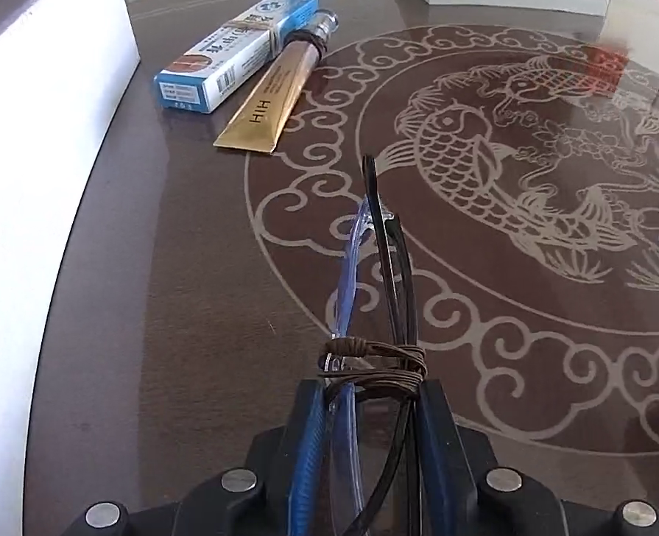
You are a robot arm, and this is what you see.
Query: Give me the range from the camera to the spot at pixel (300, 198). (Unit: inches)
Result: 7.9
Query: Depth estimate for the spot at pixel (324, 325), please. (Unit: inches)
Result: 6.4
Query: Distance of the spot at pixel (610, 326) from the lens (inches)?
Result: 6.0
Query: Work out how far the spot at pixel (135, 220) is from the spot at pixel (160, 106). (Unit: inches)
Result: 3.9
